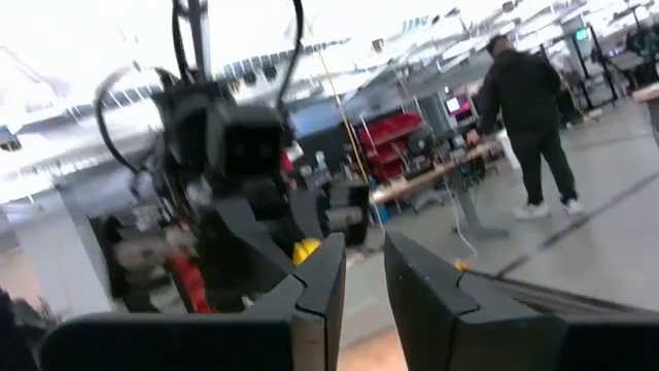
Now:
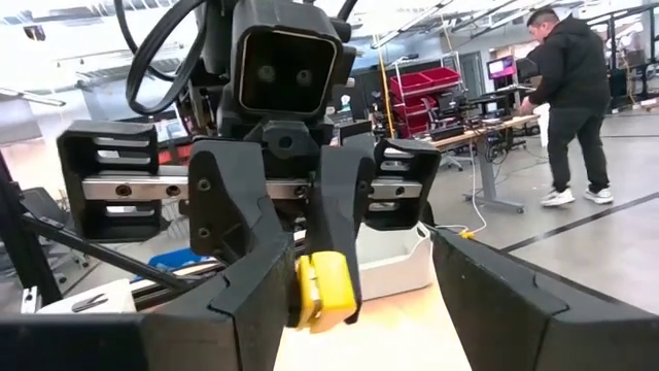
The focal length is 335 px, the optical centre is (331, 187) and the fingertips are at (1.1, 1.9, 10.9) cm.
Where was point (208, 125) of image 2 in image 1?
[184, 203]
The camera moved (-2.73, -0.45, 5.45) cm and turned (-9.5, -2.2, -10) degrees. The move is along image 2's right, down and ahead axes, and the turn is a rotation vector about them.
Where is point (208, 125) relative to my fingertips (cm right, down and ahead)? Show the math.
Match in image 1: (184, 203)
Lens distortion: small
Corrected for the turn = (184, 203) rotated by (9.5, 2.2, 10) degrees = (202, 123)
Parallax in x = 202 − 208 = -6 px, too small to triangulate
Depth ≈ 27.2 cm
Right of the camera = (x − centre x) × depth / focal length = (208 − 331) × 27.2 / 335 = -10.0 cm
Down from the camera = (y − centre y) × depth / focal length = (125 − 187) × 27.2 / 335 = -5.0 cm
From the fingertips = (right, down, depth) − fingertips = (-10.0, -5.0, 27.2) − (1.1, 1.9, 10.9) = (-11.1, -6.9, 16.3) cm
If I closed now, would that point be between the fingertips? no
